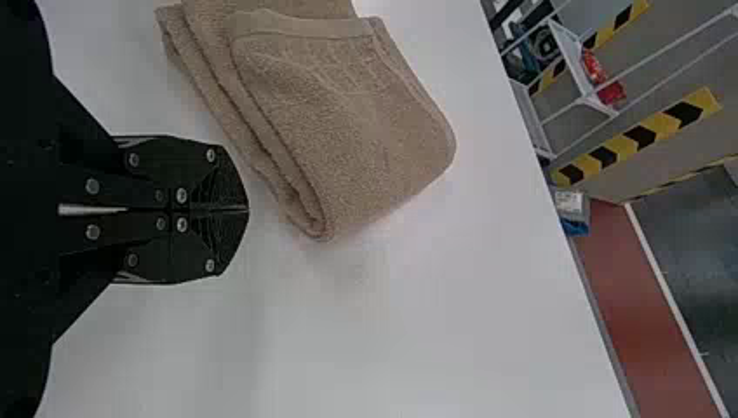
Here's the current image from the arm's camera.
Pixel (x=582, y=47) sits 2003mm from the camera.
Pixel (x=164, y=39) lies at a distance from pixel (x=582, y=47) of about 2256mm.
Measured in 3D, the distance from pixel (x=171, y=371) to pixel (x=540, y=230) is 381mm.
